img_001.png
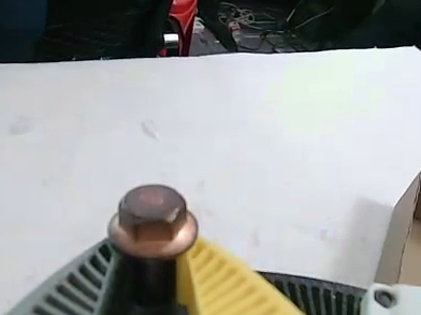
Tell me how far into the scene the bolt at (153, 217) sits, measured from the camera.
approx. 4.4 in

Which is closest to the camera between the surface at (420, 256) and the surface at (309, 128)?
the surface at (420, 256)

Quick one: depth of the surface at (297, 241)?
approx. 16.6 in

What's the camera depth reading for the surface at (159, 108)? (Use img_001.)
approx. 20.7 in

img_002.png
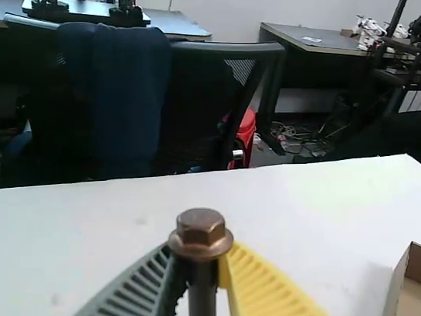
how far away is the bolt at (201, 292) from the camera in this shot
approx. 4.7 in

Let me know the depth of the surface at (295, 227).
approx. 21.6 in

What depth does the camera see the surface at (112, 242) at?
approx. 18.5 in

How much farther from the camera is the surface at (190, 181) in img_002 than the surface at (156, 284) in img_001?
19.9 in

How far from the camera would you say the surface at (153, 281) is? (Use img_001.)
approx. 4.6 in

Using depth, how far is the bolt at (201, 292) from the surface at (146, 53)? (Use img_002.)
approx. 23.9 in

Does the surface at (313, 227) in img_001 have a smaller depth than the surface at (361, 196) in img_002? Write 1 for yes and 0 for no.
1

